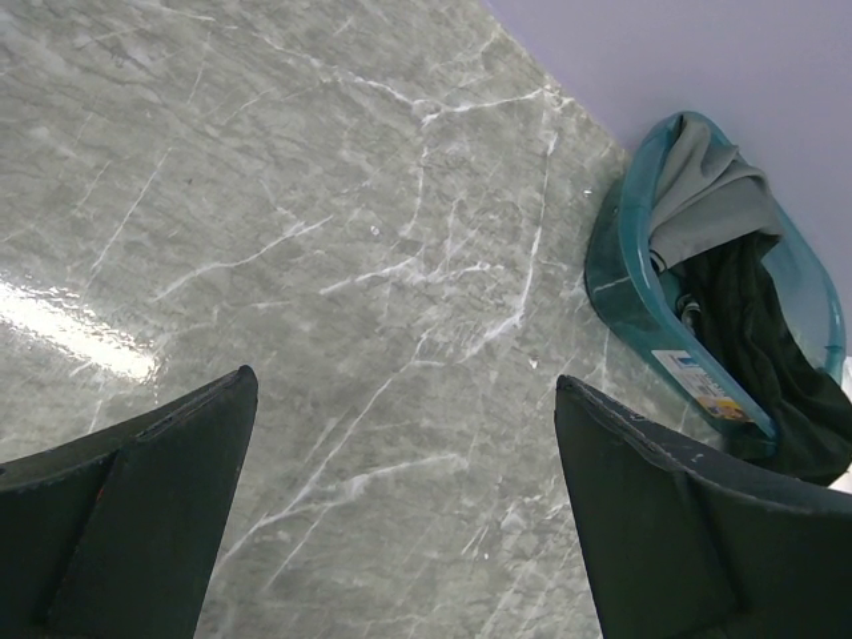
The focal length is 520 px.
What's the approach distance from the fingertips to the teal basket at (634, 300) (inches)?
8.8 in.
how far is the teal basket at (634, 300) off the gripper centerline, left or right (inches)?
7.3 in right.
